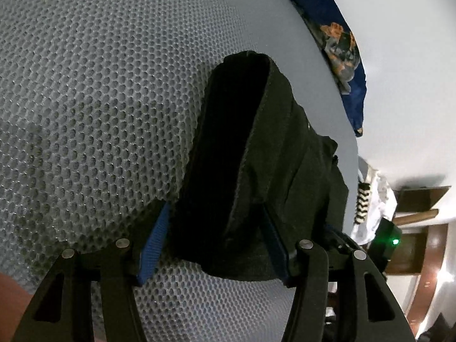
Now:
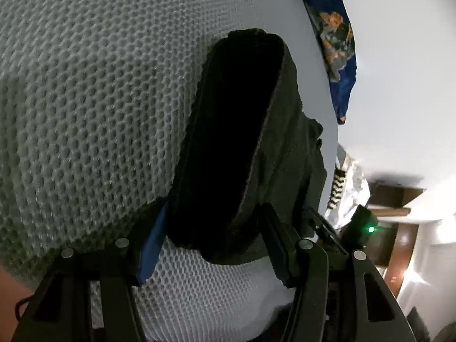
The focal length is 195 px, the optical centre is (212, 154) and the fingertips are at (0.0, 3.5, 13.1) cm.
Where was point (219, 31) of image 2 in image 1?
[218, 57]
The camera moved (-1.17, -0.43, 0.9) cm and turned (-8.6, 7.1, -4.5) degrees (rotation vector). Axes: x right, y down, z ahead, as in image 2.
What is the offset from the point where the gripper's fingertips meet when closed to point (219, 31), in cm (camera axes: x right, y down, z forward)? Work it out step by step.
Match in image 1: (218, 57)
Lens distortion: large, but it mostly cancels out here
With the camera's turn undone = (218, 57) rotated by (8.6, -7.1, 4.5) degrees = (203, 17)
Shift in x = 203 − 219 = -16 px
Pixels from centre = 203 − 212 = -9 px
Depth = (focal length × move right − pixels from centre × move ahead) / shift = (195 × (-1.17) − (-9) × 0.9) / (-16) = (-228.15 − (-8.1)) / (-16) = -220.05 / (-16) = 13.8 cm
Right of the camera ≈ 0.6 cm
Down from the camera ≈ -10.1 cm
Offset = (right, down, depth) − fingertips = (0.6, -10.1, 13.8) − (0.0, 3.5, 13.1) = (0.6, -13.6, 0.7) cm
Is that point where the fingertips would close? no
